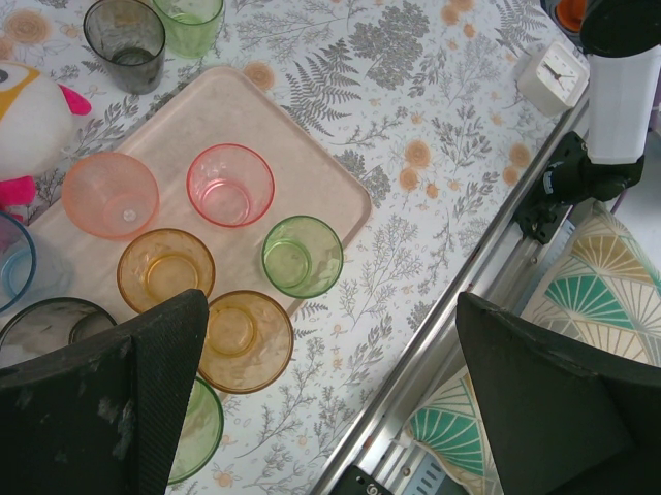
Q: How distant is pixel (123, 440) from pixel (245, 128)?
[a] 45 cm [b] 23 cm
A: a
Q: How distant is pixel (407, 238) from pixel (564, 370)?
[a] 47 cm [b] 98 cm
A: a
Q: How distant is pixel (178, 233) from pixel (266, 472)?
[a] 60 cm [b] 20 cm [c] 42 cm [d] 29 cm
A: d
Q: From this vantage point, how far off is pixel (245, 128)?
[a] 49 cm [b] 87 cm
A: a
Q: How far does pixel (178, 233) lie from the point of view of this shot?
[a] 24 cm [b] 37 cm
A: b
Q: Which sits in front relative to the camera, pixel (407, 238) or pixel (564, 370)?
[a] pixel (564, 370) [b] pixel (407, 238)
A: a
